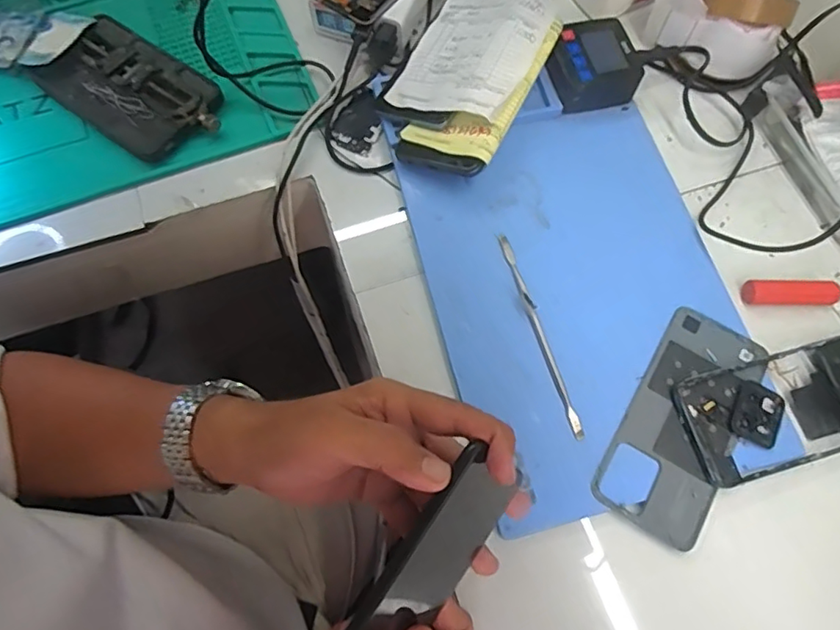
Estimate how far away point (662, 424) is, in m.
0.386
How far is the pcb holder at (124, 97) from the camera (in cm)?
47.4
